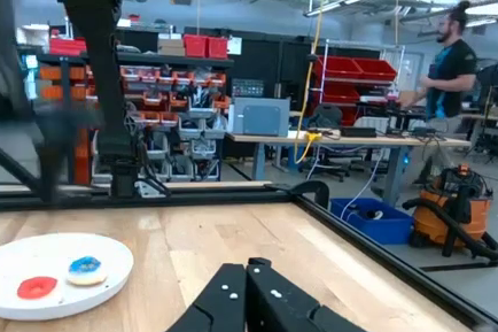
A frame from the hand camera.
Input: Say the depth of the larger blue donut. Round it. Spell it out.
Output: forty-six centimetres
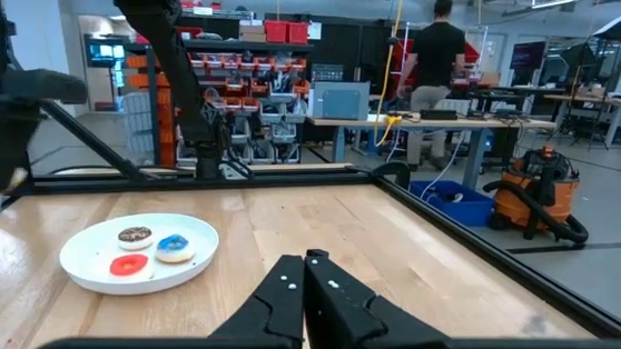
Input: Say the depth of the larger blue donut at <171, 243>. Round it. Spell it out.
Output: forty-six centimetres
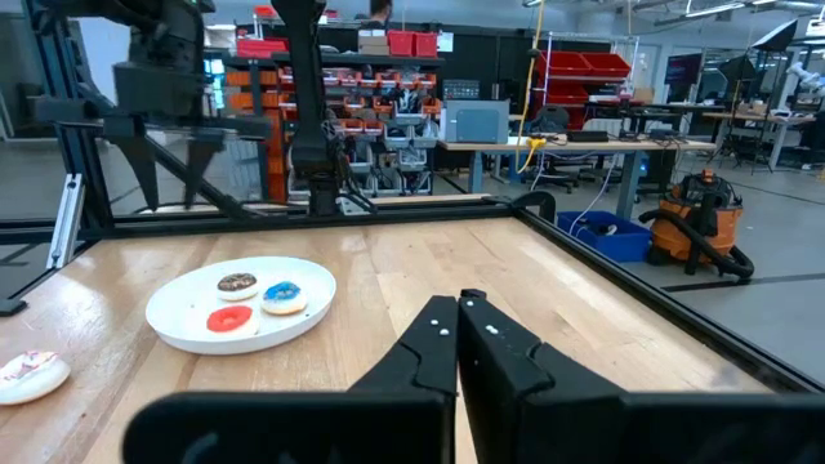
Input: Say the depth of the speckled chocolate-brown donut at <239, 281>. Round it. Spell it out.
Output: forty-nine centimetres
